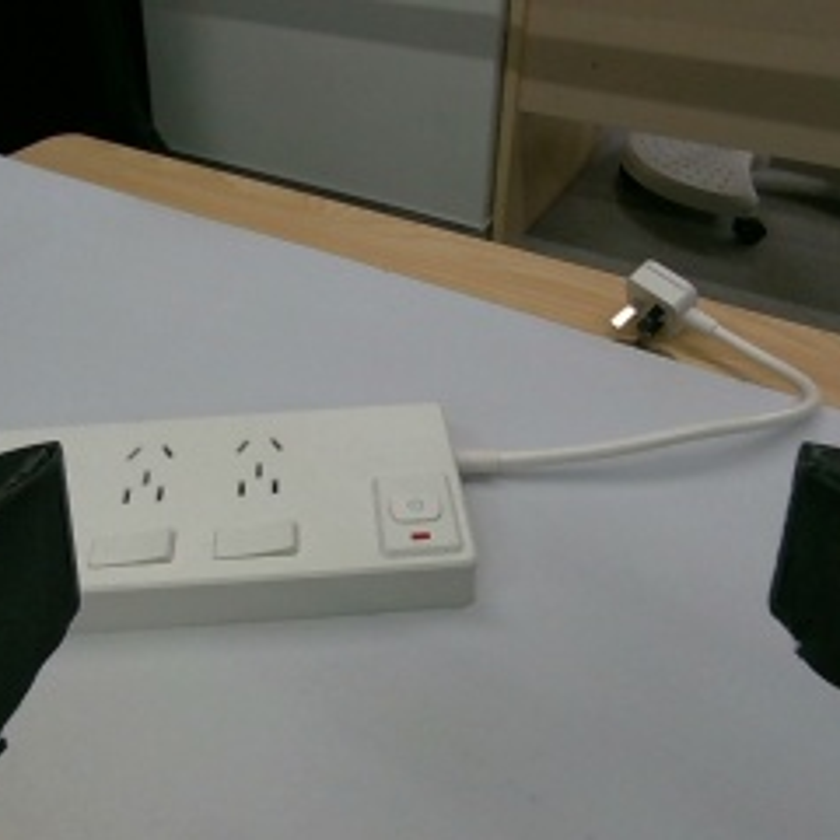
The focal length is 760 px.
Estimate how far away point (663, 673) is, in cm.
25.1
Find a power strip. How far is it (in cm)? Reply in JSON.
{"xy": [253, 516], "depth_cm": 27.9}
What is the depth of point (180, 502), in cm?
28.5
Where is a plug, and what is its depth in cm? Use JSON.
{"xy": [659, 292], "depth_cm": 40.3}
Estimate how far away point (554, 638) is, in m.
0.26
